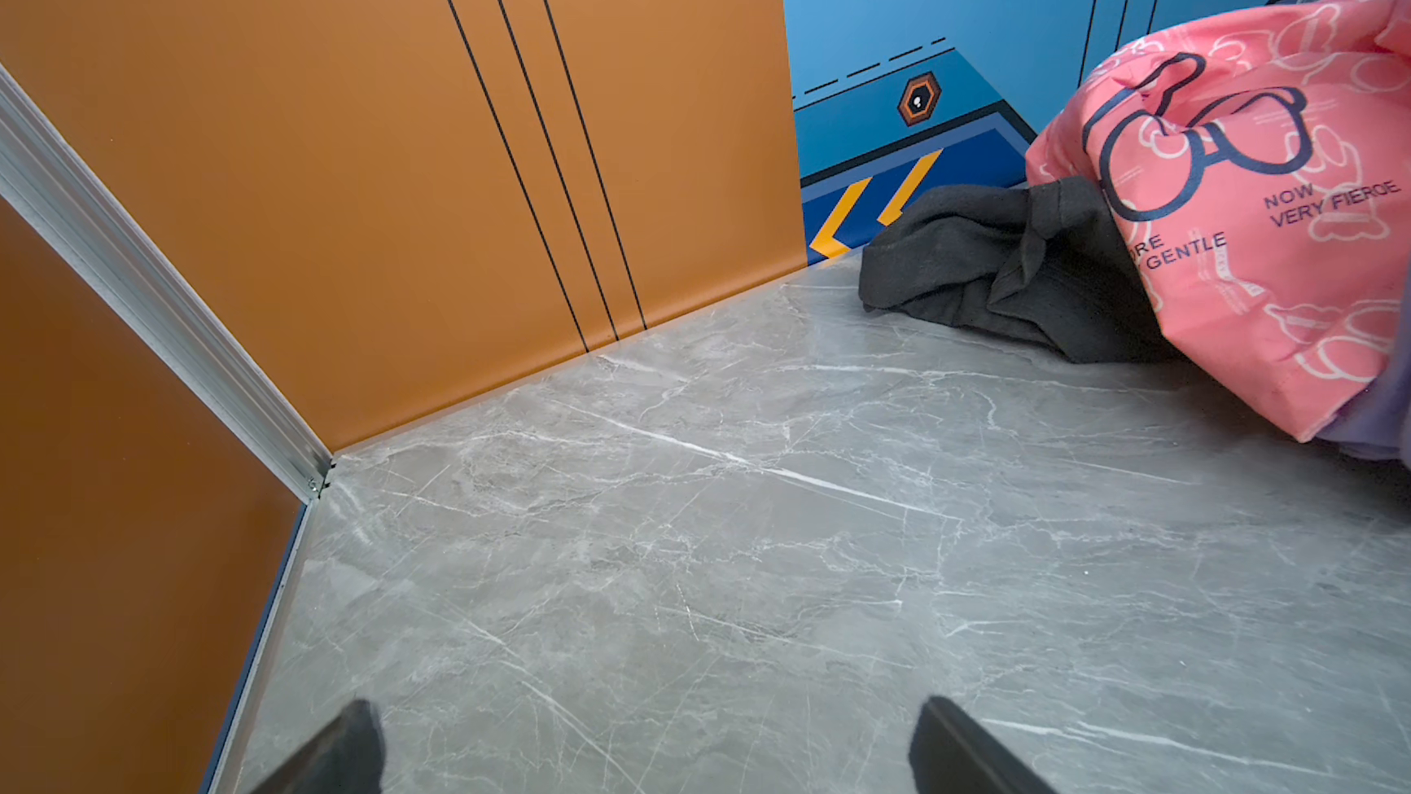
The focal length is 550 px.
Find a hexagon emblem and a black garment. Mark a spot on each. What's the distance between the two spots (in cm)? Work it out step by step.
Hexagon emblem: pixel (918, 103), depth ≈ 56.7 cm
Black garment: pixel (1010, 261), depth ≈ 41.0 cm
Offset across the image ≈ 19.6 cm
Depth offset = 56.7 − 41.0 = 15.7 cm
Total distance = √(offset across the image² + depth offset²) = √(19.6² + 15.7²) = 25.1 cm
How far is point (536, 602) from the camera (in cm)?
38.9
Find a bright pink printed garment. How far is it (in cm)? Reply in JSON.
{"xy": [1259, 133], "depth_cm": 31.4}
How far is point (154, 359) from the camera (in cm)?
48.6
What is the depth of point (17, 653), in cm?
32.5
